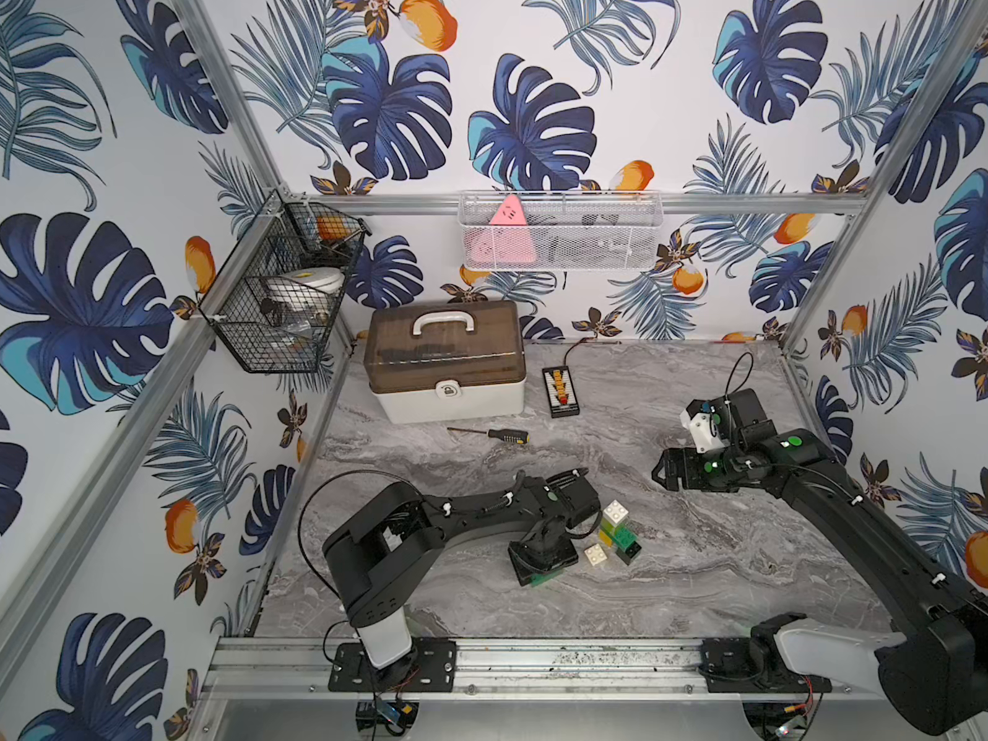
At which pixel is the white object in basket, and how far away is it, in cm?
(314, 286), 81.5 cm
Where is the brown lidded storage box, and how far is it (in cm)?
(424, 362), 90.2 cm
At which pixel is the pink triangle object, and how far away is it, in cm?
(507, 236), 94.9 cm
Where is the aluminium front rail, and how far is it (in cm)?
(488, 670), 77.1 cm
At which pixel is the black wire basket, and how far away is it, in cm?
(276, 304), 96.6 cm
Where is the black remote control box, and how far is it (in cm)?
(562, 401), 109.2 cm
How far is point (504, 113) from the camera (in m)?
0.831
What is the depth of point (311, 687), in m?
0.742
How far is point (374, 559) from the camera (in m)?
0.480
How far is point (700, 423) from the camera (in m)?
0.753
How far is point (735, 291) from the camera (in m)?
1.137
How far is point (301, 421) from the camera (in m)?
1.060
